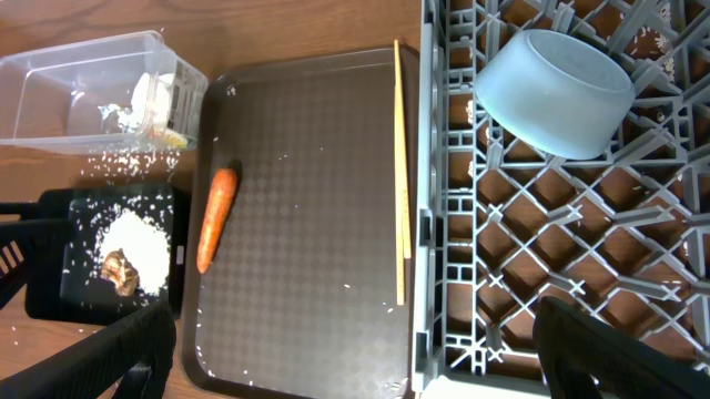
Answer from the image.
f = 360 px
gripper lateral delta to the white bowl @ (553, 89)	13.7 centimetres to the right
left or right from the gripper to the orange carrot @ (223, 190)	left
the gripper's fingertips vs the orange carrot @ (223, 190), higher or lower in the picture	lower
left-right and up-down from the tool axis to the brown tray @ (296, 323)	6.4 centimetres to the left and 23.1 centimetres down
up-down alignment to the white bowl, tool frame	3.7 centimetres up
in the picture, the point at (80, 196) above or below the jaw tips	above
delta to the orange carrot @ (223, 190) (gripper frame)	16.0 centimetres to the left, 10.5 centimetres down and 33.4 centimetres forward
